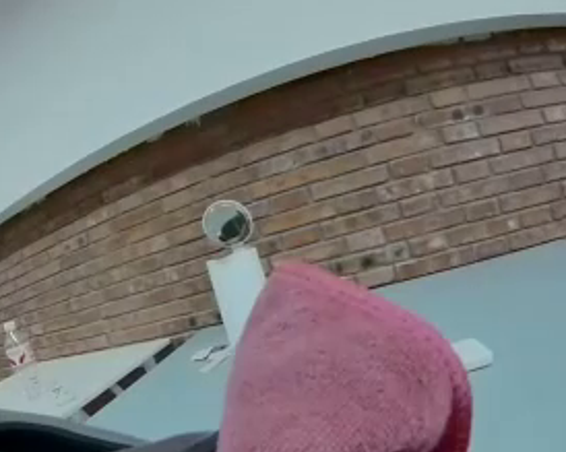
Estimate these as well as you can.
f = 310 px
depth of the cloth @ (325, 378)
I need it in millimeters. 81
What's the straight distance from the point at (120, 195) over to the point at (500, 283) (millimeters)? 1153
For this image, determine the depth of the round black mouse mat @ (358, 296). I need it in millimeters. Not in frame
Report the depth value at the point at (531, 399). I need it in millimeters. 240
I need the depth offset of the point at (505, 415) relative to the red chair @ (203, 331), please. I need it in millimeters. Red chair not found
